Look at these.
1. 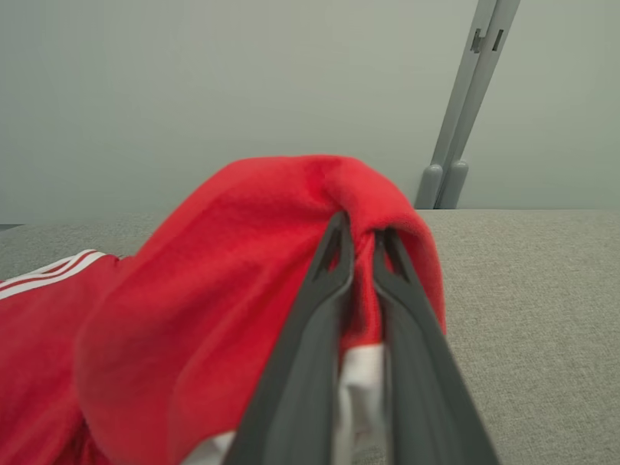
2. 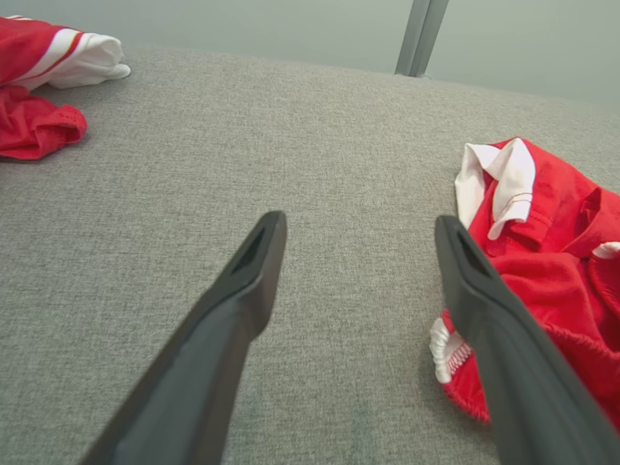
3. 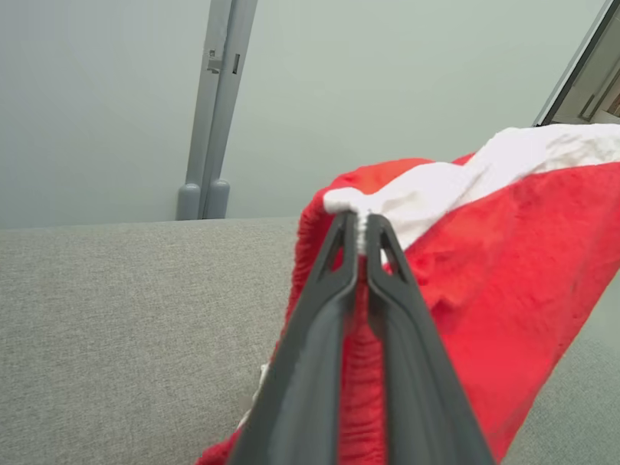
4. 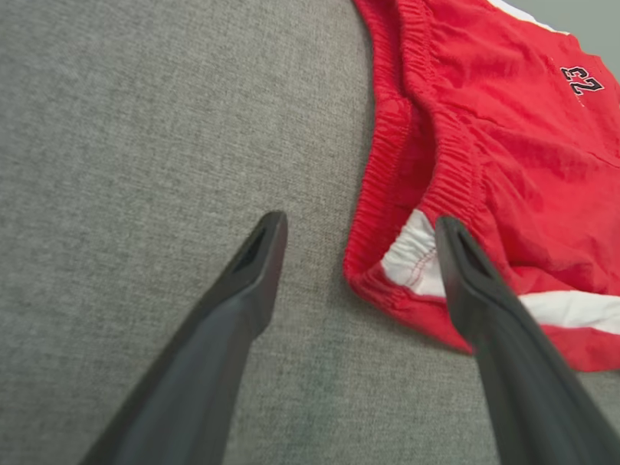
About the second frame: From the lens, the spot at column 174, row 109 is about 28 centimeters away.
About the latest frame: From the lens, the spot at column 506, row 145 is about 18 centimeters away.
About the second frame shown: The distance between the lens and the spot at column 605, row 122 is 39 centimeters.
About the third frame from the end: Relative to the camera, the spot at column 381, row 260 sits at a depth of 21 centimeters.
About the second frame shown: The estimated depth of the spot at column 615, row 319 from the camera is 17 centimeters.
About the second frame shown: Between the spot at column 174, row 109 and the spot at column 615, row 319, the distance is 31 centimeters.
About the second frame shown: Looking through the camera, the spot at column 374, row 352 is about 17 centimeters away.
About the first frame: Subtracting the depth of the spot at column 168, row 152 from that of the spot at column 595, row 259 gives -29 centimeters.
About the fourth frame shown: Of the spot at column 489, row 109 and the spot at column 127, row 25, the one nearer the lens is the spot at column 127, row 25.
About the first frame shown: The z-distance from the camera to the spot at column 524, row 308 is 32 centimeters.
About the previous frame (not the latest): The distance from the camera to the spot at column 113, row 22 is 53 centimeters.
